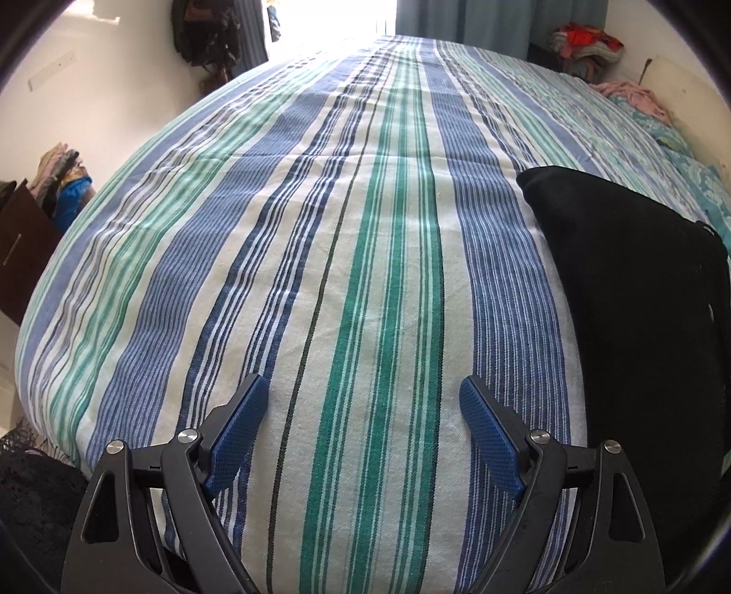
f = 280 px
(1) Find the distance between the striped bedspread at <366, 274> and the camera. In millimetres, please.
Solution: The depth is 152 mm.
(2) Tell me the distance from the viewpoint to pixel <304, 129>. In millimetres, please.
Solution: I'd say 280 mm.
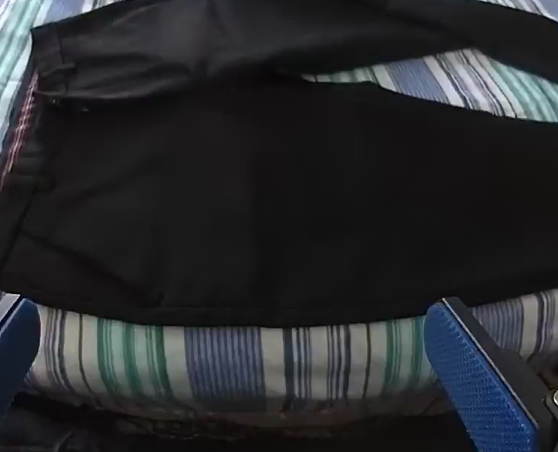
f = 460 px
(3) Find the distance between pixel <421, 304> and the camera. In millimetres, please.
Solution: The depth is 324 mm.
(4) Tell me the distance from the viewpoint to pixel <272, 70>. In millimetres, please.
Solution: I'd say 423 mm.
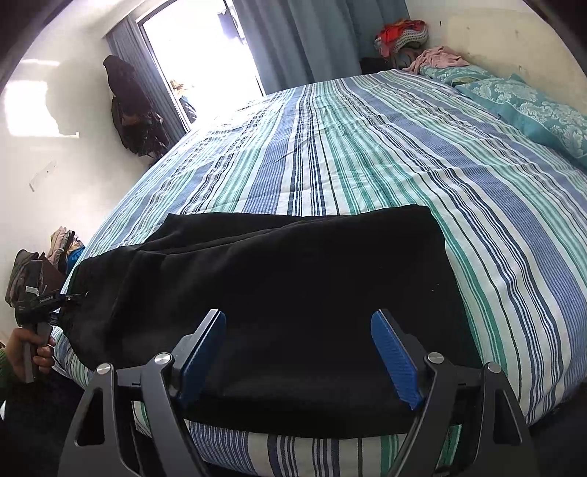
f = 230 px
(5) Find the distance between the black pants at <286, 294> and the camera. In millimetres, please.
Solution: The depth is 176 mm.
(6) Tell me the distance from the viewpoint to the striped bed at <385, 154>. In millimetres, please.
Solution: I'd say 334 mm.
